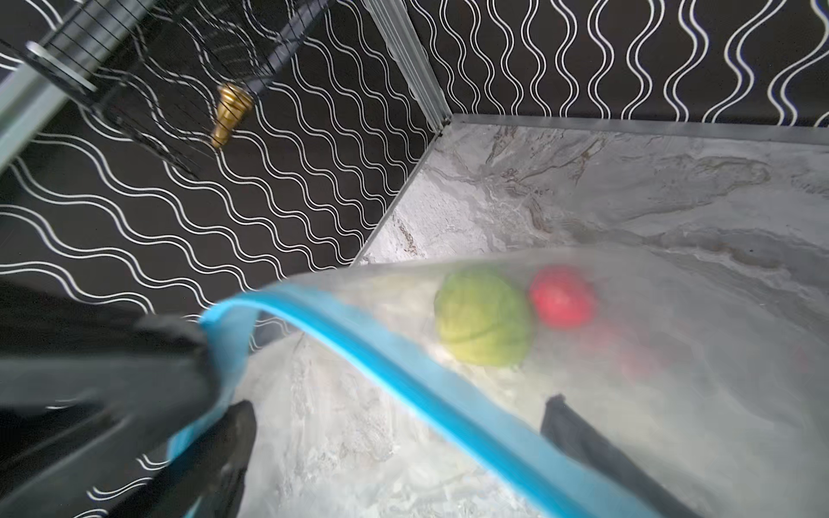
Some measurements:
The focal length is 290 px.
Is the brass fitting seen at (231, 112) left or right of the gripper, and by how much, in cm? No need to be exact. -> 14 cm to the left
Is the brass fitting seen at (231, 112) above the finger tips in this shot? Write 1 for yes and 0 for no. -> 1
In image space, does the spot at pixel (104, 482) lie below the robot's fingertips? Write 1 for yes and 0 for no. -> 1
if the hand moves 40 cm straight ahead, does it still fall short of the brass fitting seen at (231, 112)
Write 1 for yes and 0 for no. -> 0
